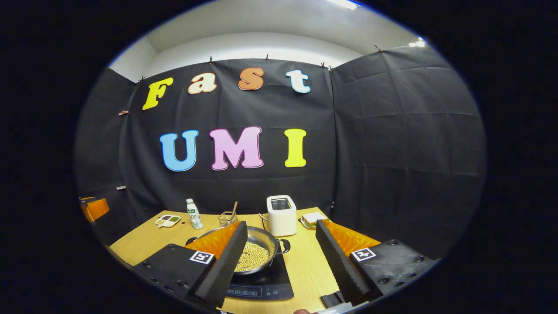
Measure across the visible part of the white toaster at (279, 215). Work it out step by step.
True size ≈ 11.5 cm
Edge pixels: (268, 217), (296, 214)
Size in pixels = √((296 − 268)² + (217 − 214)²) = 28 px
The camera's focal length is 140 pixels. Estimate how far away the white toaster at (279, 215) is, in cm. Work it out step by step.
Distance = focal length × true size ÷ size in pixels = 140 × 11.5 ÷ 28 = 57.5 cm
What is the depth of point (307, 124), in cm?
98.9
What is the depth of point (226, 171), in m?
0.887
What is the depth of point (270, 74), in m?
0.918
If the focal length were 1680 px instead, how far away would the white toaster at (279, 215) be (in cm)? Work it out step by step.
Distance = focal length × true size ÷ size in pixels = 1680 × 11.5 ÷ 28 = 690.0 cm
